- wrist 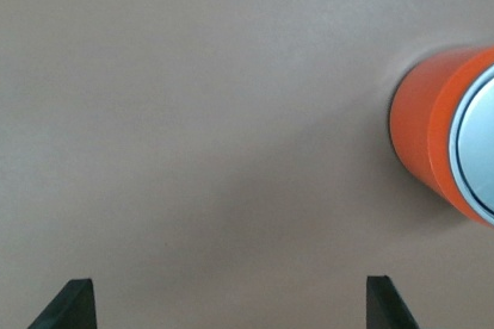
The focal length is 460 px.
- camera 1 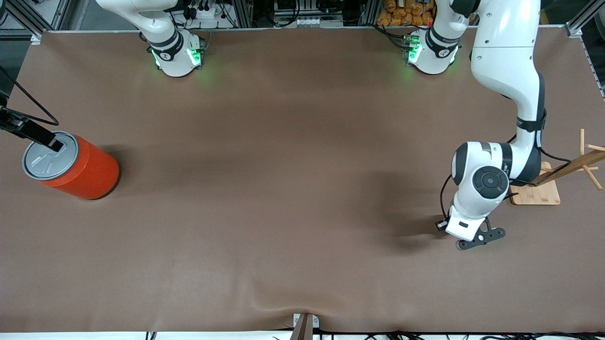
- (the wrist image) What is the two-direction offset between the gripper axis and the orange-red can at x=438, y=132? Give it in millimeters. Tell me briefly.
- 172 mm to the right and 15 mm up, roughly.
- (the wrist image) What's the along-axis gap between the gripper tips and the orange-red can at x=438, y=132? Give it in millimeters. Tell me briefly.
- 253 mm along the approach axis.
